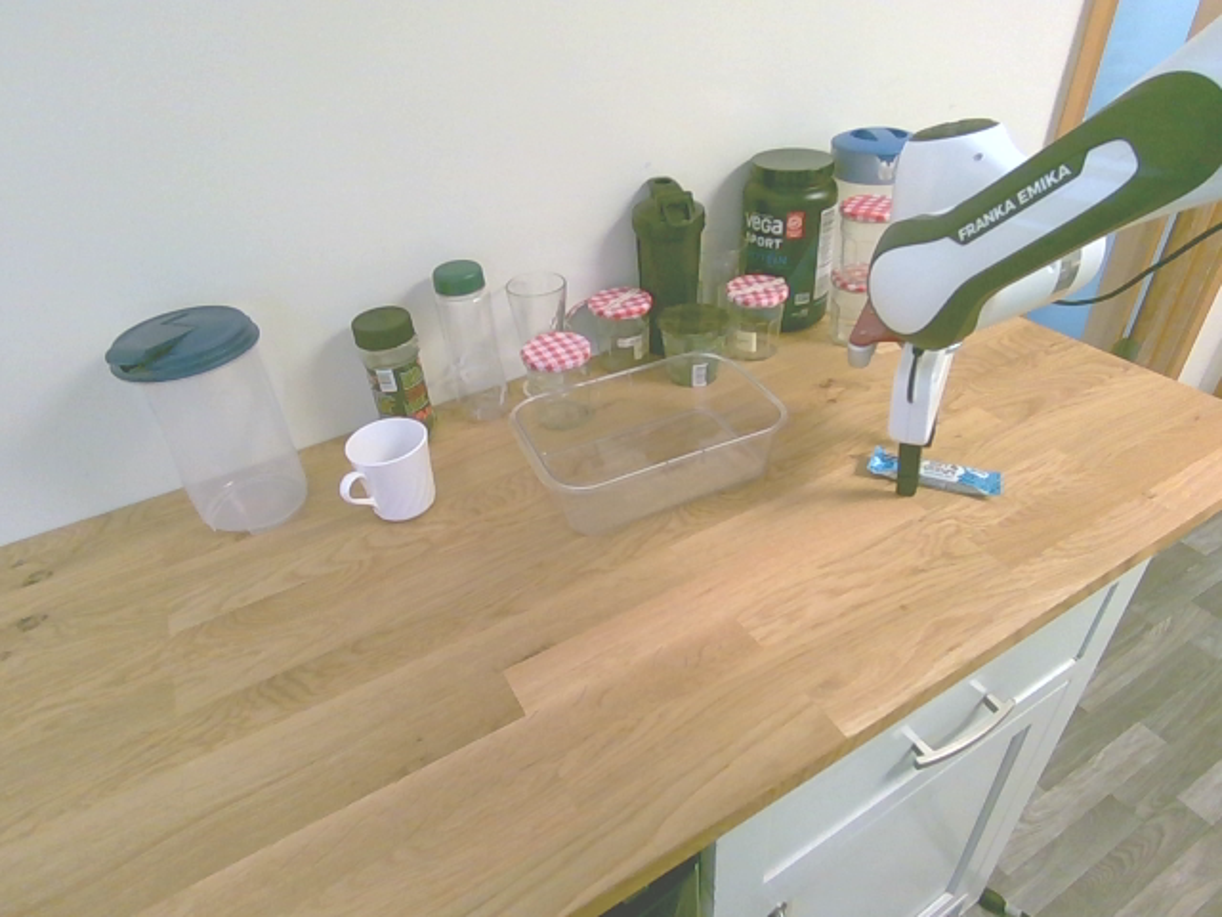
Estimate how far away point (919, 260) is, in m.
0.521
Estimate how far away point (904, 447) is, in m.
0.733
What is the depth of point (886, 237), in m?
0.553
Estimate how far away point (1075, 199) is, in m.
0.421
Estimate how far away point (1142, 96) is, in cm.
38.1
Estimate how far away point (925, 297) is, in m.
0.525
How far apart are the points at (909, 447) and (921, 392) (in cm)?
9.5
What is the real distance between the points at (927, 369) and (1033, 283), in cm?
12.6
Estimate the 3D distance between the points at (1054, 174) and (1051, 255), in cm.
4.6
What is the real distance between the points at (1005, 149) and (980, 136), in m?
0.021
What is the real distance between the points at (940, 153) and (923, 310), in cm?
14.8
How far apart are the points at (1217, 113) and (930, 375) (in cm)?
29.9
